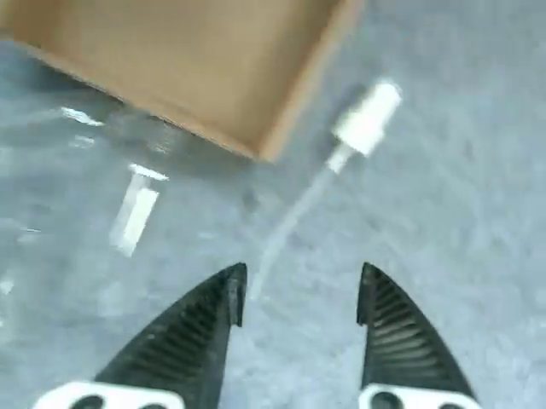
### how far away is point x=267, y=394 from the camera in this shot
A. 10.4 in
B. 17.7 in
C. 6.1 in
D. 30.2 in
A

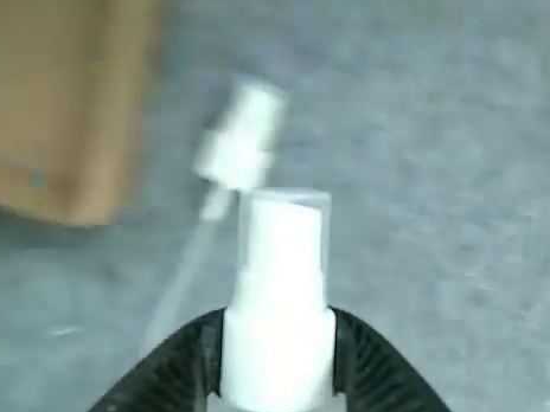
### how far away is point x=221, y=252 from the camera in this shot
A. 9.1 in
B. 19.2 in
A

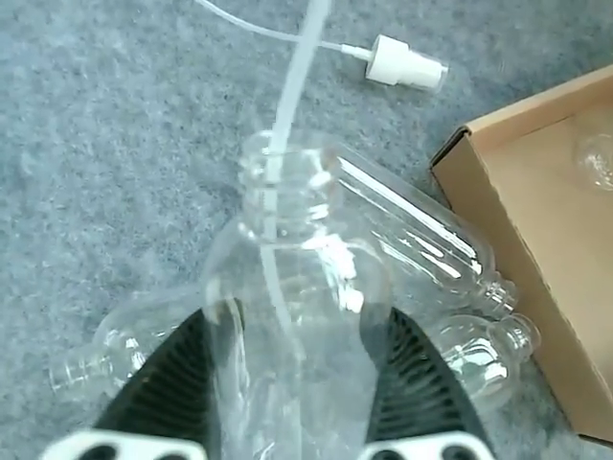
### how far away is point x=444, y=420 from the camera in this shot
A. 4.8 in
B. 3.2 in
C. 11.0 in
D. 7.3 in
B

